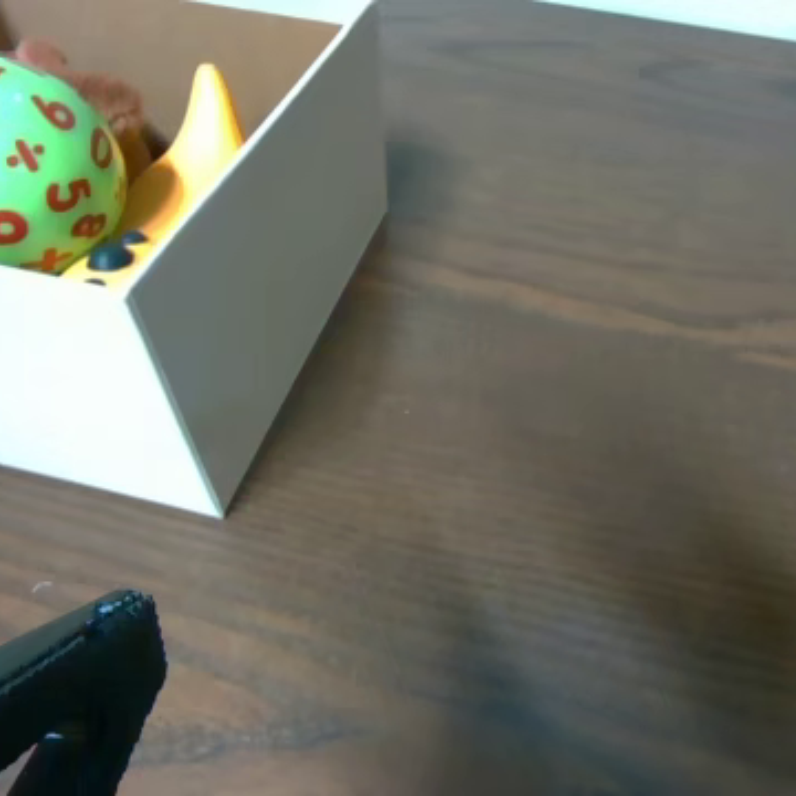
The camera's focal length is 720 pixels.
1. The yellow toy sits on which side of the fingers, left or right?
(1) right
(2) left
2
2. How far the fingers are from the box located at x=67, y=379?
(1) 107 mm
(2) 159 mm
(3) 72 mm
2
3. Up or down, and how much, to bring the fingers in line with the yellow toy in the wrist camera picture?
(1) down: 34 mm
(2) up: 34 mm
2
